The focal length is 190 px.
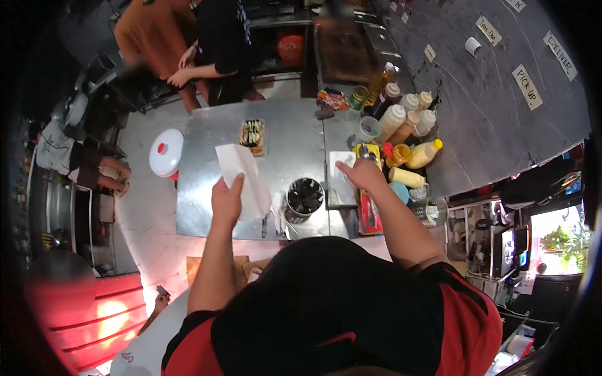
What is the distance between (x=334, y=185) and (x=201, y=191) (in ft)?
1.802

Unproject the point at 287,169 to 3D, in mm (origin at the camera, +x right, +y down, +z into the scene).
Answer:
(-100, -104, 790)

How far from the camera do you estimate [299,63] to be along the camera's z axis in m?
1.309

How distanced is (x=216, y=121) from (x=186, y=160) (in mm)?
223

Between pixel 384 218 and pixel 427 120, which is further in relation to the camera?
pixel 427 120

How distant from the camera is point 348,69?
2.621 ft

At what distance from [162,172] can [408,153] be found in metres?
1.127

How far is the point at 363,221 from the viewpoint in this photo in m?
0.672

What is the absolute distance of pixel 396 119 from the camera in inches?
24.45

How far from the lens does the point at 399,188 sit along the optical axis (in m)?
0.675

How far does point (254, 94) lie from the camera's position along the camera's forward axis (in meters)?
1.068

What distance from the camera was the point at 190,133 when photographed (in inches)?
28.73

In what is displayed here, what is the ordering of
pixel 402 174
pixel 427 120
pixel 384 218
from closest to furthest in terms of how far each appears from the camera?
pixel 384 218
pixel 427 120
pixel 402 174

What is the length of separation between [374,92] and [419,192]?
19.11 inches

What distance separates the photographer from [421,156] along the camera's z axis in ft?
2.172

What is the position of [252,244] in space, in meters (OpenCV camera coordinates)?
(-0.446, 0.379, 1.359)

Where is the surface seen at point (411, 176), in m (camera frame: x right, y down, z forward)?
(0.415, -0.074, 0.726)

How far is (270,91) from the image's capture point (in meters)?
1.490

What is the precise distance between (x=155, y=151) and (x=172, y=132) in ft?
0.410

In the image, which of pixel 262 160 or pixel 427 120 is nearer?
pixel 427 120

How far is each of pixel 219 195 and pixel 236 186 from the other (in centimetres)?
4.9

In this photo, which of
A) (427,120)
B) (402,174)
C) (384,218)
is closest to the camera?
(384,218)
